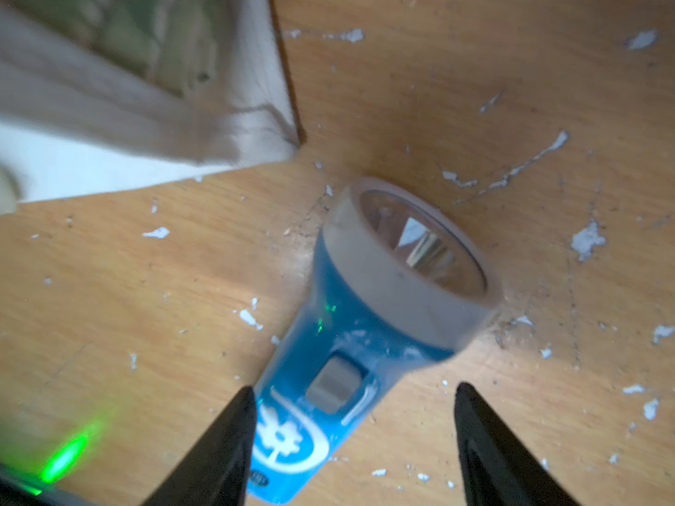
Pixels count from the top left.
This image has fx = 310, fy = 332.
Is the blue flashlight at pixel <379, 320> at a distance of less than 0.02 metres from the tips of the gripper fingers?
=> no
